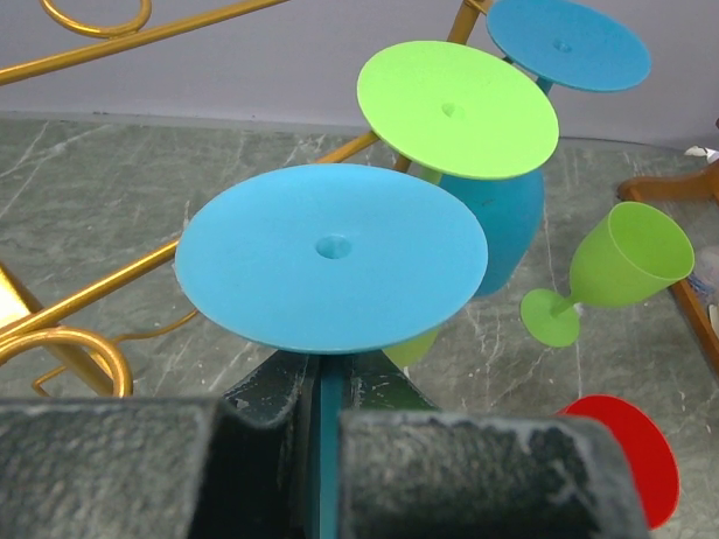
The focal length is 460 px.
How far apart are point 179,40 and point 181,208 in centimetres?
18.9

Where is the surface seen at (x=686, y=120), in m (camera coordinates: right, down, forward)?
(0.525, -0.239, 0.723)

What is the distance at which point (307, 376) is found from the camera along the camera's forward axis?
0.293ft

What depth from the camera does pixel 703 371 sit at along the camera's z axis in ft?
1.76

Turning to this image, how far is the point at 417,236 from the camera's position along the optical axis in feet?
0.37

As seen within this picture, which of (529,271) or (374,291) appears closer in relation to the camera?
(374,291)

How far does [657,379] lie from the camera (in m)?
0.52

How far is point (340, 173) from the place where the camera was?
134 mm

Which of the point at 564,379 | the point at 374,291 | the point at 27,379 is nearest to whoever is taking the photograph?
the point at 374,291

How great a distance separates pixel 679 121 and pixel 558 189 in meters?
0.27

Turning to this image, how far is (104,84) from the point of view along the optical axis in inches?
21.53

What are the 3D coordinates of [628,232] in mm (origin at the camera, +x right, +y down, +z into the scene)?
(259, -35, 435)

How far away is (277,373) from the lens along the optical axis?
9.1 centimetres

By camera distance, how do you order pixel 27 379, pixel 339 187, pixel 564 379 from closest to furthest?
pixel 339 187 → pixel 27 379 → pixel 564 379

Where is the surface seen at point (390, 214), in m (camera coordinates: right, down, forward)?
(0.008, -0.014, 0.119)

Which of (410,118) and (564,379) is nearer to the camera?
(410,118)

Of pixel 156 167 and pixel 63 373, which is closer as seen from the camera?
pixel 63 373

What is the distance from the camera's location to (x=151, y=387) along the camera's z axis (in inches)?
16.19

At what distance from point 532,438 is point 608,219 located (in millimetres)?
423

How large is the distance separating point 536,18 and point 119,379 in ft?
0.73

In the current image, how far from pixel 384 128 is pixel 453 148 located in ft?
0.08

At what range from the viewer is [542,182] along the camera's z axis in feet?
0.90

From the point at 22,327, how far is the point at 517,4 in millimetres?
231
